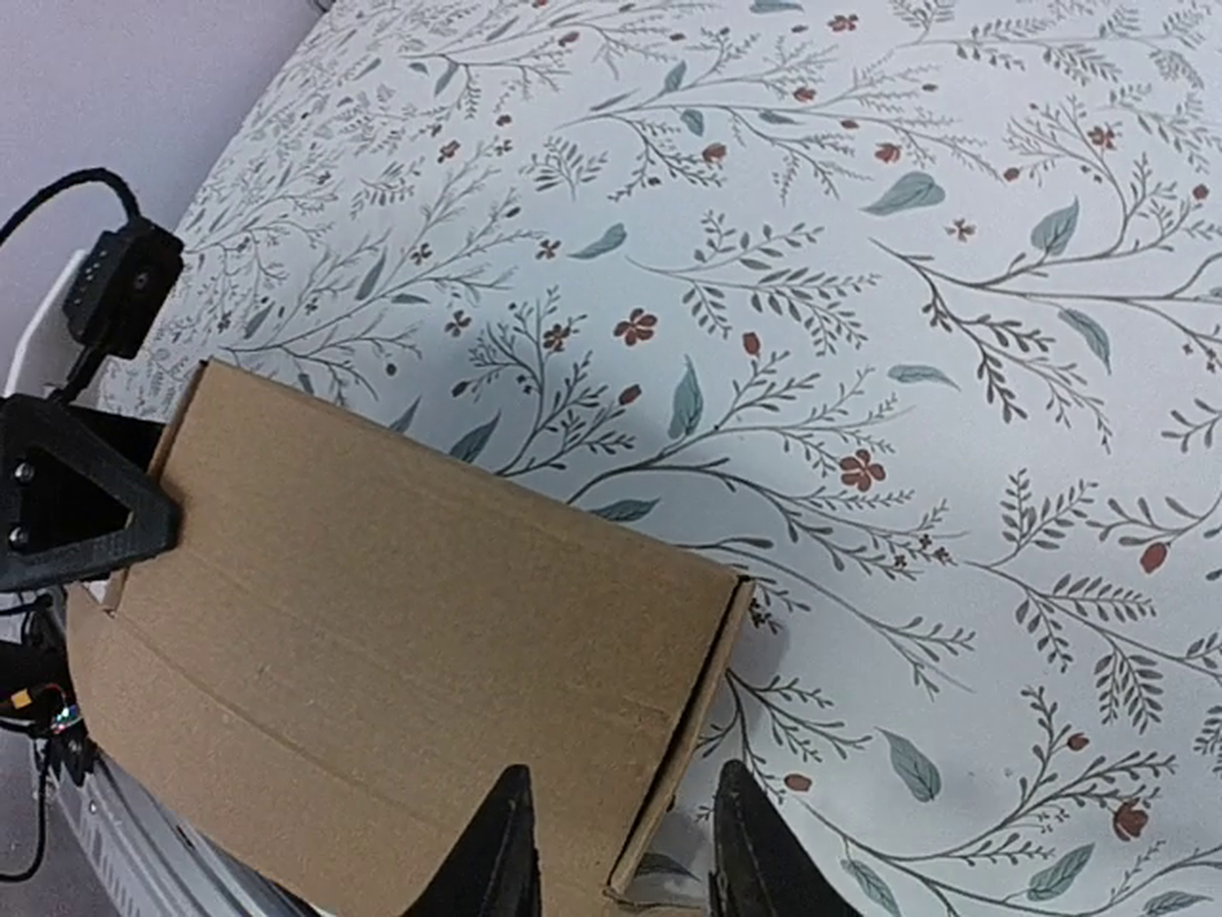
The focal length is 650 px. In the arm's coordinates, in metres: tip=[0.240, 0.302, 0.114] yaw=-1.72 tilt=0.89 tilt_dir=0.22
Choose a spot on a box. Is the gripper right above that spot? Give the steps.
Box: pixel (375, 625)
Going straight down, the gripper lands at: (763, 740)
Error right in the image ≈ -0.081 m
Error up in the image ≈ 0.033 m
Image right, in the arm's axes = (cos(yaw), sin(yaw)) = (cos(-1.72), sin(-1.72)) = (-0.149, -0.989)
Image up, in the arm's axes = (-sin(yaw), cos(yaw)) = (0.989, -0.149)
Move = error right × image right + error up × image up = -0.081 × (-0.149, -0.989) + 0.033 × (0.989, -0.149) = (0.045, 0.075) m
New position = tip + move = (0.240, 0.302) + (0.045, 0.075) = (0.285, 0.377) m
Length of the move = √(0.045² + 0.075²) = 0.087 m
Lined up (within 0.02 m)? 0.087 ≥ 0.02, so no
